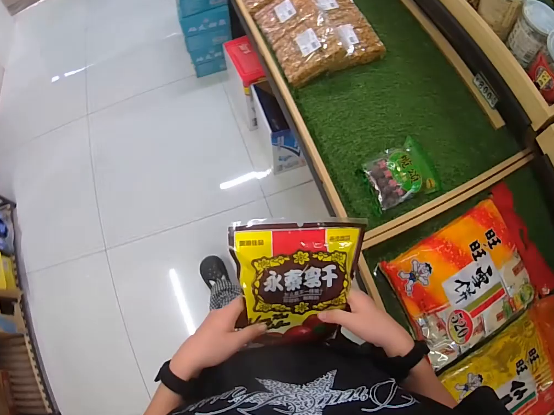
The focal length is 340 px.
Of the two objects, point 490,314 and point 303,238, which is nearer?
point 303,238

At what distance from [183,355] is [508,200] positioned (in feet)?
2.970

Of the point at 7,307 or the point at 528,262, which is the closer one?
the point at 528,262

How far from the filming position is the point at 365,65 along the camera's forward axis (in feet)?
3.147

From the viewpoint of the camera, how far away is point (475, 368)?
676mm

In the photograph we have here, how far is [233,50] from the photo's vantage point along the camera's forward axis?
1.280 metres

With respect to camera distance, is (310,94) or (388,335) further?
(310,94)

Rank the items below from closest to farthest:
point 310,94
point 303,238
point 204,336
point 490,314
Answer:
point 204,336 → point 303,238 → point 490,314 → point 310,94

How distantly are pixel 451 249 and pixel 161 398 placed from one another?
0.690m

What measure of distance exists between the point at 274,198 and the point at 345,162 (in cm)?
69.5

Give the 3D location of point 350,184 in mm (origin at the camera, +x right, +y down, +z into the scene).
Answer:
(193, -57, 872)

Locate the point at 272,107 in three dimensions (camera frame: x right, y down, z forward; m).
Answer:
(-0.016, -0.390, 1.272)

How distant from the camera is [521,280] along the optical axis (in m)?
0.697

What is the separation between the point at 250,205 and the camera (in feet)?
5.197

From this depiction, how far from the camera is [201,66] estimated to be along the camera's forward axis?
162.3 cm

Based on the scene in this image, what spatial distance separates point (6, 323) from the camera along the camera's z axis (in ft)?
3.746

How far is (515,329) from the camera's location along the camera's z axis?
69.1cm

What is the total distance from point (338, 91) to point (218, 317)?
2.511ft

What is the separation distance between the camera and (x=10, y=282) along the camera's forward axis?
49.22 inches

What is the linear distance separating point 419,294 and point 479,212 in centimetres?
26.4

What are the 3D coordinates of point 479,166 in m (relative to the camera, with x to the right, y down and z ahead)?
(0.576, -0.099, 0.825)

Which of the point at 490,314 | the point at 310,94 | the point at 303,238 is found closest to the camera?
the point at 303,238

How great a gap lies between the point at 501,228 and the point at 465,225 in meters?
0.110
